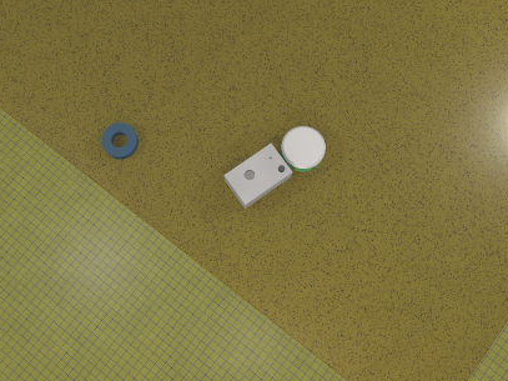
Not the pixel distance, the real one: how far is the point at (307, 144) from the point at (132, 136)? About 0.343 m.
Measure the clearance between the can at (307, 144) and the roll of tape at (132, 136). About 0.284 m.
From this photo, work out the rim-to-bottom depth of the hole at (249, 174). About 0.012 m.
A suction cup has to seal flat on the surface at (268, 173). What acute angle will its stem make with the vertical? About 0 deg.
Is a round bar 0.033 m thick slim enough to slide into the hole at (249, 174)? No.
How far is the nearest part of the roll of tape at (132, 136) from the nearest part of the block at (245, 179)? About 0.187 m.
